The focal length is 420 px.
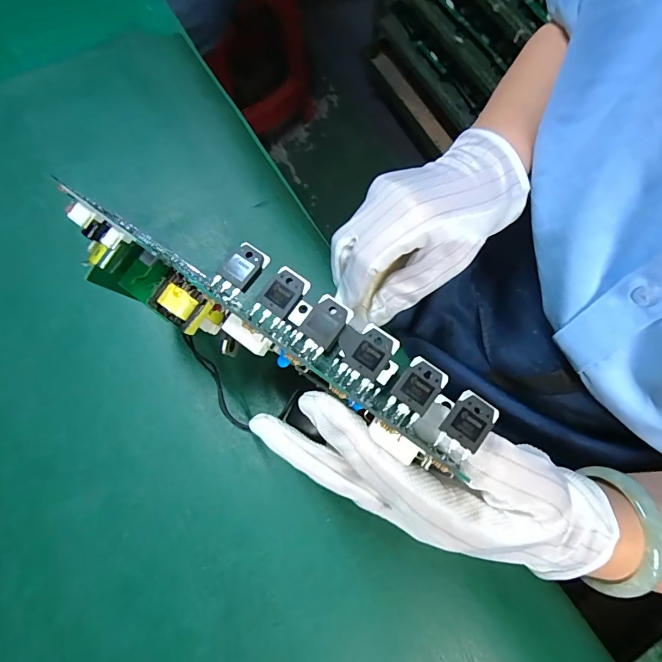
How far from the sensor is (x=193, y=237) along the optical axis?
12.88 inches

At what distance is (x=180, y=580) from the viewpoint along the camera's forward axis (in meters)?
0.25

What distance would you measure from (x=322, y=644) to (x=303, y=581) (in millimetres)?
33

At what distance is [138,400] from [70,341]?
70 millimetres

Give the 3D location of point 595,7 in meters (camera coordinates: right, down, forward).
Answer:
(0.139, -0.171, 0.222)

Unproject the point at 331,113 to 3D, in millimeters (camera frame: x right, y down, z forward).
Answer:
(1, -661, 1279)

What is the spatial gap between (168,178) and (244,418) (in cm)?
21.4

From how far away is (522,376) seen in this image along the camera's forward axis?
33.0 centimetres

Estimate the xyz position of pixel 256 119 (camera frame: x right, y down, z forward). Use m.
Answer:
(-0.200, -0.570, 1.134)

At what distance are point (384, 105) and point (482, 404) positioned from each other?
4.331 ft

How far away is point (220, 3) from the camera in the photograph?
819 mm

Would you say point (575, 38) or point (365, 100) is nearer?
point (575, 38)

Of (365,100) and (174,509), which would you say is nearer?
(174,509)

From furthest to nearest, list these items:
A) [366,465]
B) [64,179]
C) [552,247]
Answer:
[64,179]
[552,247]
[366,465]

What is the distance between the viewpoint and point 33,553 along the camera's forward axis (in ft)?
0.83

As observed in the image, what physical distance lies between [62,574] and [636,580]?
0.33m

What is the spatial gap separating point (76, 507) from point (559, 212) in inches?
14.12

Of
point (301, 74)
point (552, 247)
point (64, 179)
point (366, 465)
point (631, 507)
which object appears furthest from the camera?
point (301, 74)

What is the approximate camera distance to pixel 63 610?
0.24 m

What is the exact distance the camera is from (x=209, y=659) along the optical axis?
0.773 ft

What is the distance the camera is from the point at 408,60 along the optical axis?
42.14 inches

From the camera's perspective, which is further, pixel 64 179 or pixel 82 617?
pixel 64 179

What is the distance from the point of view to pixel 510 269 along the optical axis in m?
0.36
